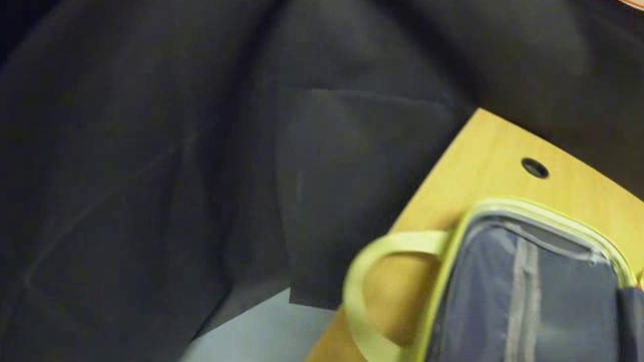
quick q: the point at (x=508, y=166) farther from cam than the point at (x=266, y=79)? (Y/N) N.
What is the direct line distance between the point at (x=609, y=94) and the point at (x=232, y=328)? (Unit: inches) 48.7
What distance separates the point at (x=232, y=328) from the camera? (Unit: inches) 37.5
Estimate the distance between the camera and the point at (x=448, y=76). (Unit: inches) 22.9
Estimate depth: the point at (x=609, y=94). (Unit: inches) 15.2
